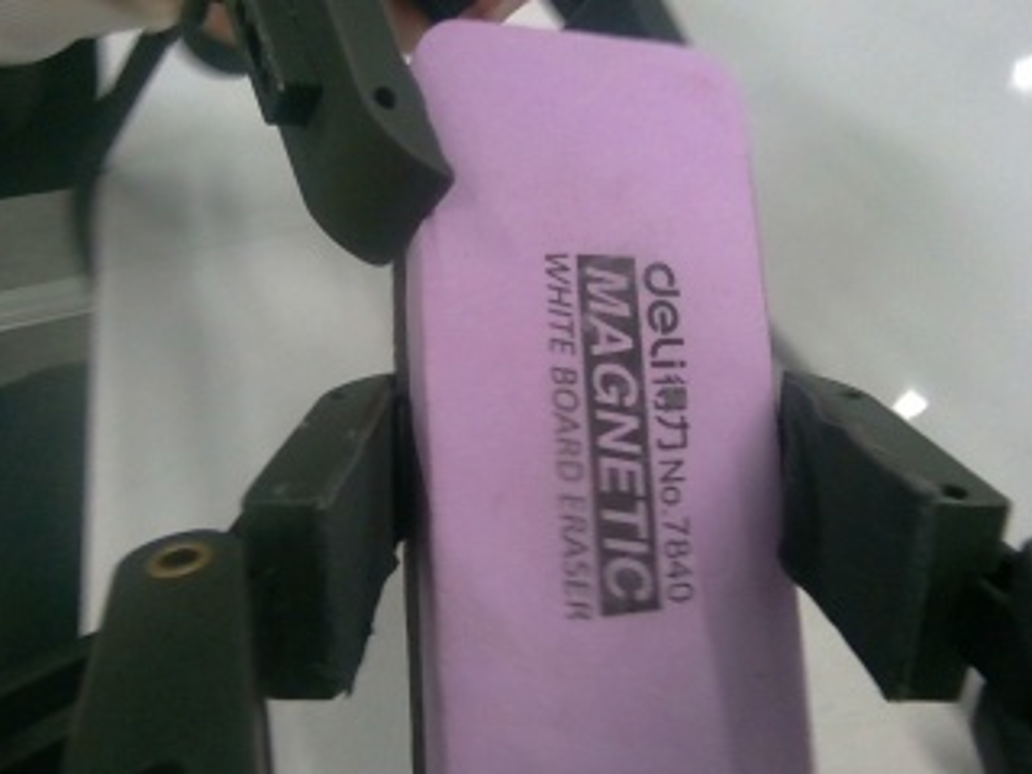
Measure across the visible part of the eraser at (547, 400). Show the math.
Actual size: about 4.9 cm
Endpoints: (415, 406), (772, 392)
Size in pixels = sqrt((772 - 415)^2 + (406 - 392)^2) = 357 px
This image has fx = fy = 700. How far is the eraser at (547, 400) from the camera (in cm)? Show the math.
Distance = focal length * actual size / size in pixels = 700 * 4.9 / 357 = 9.6 cm
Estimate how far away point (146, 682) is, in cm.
5.0
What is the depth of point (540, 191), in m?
0.093
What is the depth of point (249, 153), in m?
0.315
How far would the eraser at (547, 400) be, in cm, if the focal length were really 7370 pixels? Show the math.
Distance = focal length * actual size / size in pixels = 7370 * 4.9 / 357 = 101.2 cm
